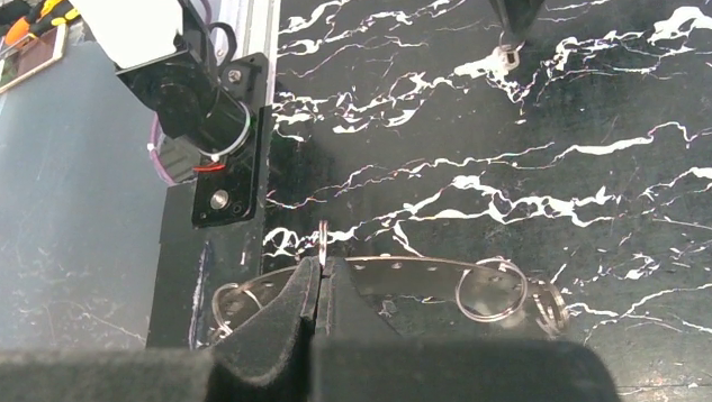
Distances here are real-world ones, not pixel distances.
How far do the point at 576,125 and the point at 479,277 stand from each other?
13.4cm

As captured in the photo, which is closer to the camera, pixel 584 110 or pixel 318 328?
pixel 318 328

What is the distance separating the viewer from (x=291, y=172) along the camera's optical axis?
0.455 m

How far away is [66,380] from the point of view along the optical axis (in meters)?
0.031

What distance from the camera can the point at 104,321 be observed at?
476 mm

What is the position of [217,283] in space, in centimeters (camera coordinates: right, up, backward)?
(-12.6, -7.5, -43.9)

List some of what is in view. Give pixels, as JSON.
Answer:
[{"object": "keyring", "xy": [323, 241]}]

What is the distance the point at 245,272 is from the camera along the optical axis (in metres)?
0.433

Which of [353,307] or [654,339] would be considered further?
[654,339]

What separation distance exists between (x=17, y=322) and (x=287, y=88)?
0.399m

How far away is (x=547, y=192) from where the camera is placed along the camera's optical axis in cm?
35.1

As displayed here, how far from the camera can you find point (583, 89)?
1.215ft

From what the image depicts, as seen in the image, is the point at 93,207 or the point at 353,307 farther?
the point at 93,207

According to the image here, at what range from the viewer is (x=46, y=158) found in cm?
63.6

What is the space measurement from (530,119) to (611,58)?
2.92 inches

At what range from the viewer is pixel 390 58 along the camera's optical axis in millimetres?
461

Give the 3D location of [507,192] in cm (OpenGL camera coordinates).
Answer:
(11.2, 0.6, -36.3)

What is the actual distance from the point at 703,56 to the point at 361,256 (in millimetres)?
284
